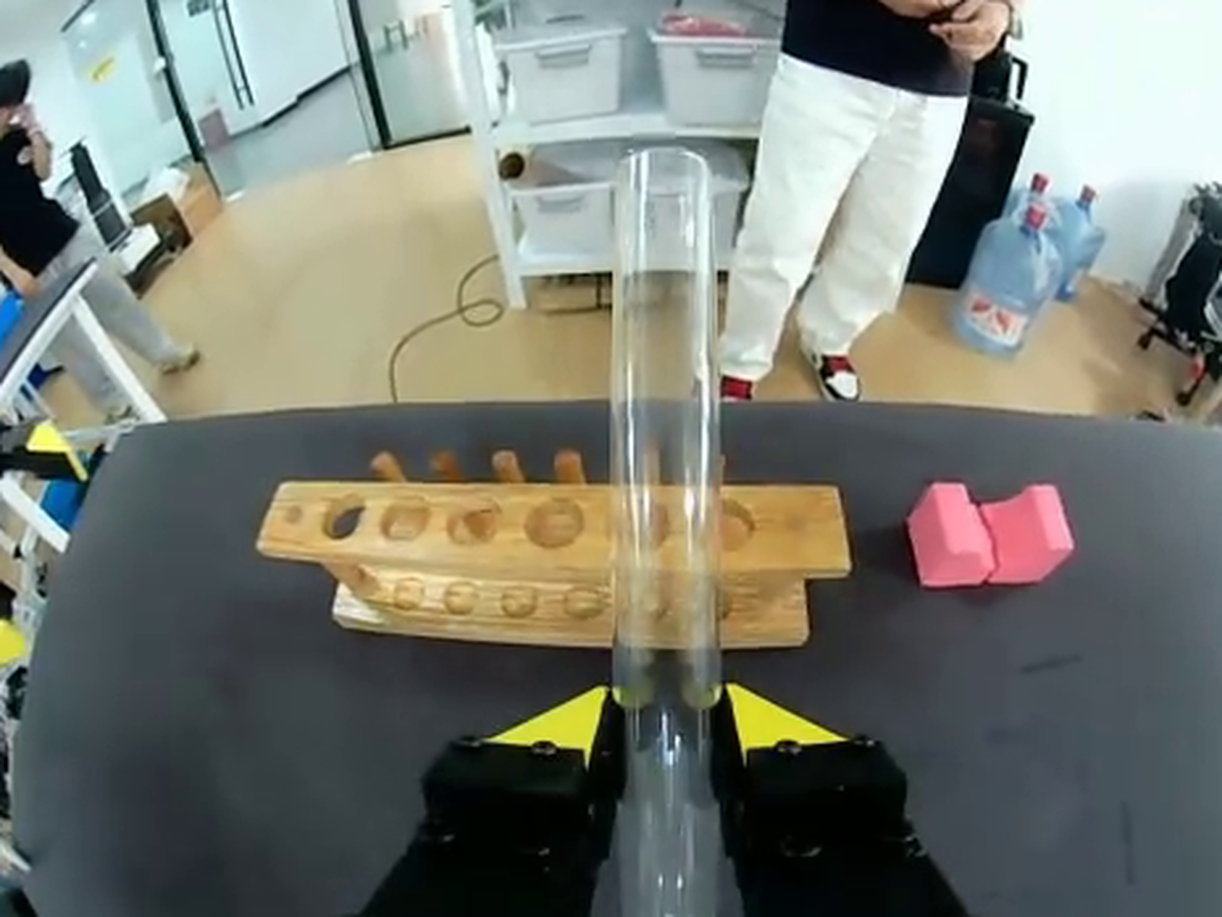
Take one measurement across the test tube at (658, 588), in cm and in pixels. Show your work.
True size: about 2.0 cm
Endpoints: (613, 588), (718, 588)
Size in the image = 718 - 613 = 105 px
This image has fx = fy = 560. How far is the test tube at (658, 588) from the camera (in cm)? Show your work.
Distance from the camera = focal length * true size / size in the image = 560 * 2.0 / 105 = 10.7 cm
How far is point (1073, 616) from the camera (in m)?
0.262
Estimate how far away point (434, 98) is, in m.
2.371
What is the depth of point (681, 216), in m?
0.116
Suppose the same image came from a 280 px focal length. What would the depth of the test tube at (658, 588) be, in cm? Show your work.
Distance from the camera = focal length * true size / size in the image = 280 * 2.0 / 105 = 5.3 cm
